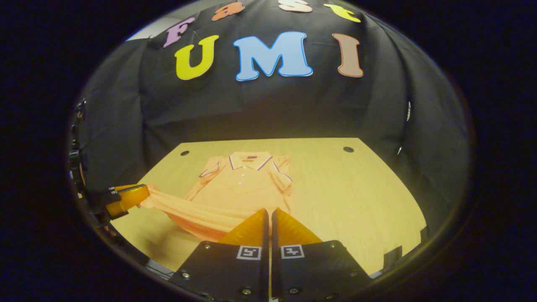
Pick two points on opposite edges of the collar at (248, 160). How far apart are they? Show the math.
True span ~ 15.2 cm
Edges: (229, 160), (268, 161)
Apparent span = sqrt((268 - 229)**2 + (161 - 160)**2) = 39 px
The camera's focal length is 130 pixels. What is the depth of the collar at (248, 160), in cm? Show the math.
Distance from the camera = focal length * true span / apparent span = 130 * 15.2 / 39 = 50.7 cm
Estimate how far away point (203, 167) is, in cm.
47.9
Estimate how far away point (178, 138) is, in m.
0.69
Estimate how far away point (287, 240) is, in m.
0.08
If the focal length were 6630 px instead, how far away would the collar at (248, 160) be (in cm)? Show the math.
Distance from the camera = focal length * true span / apparent span = 6630 * 15.2 / 39 = 2584.0 cm
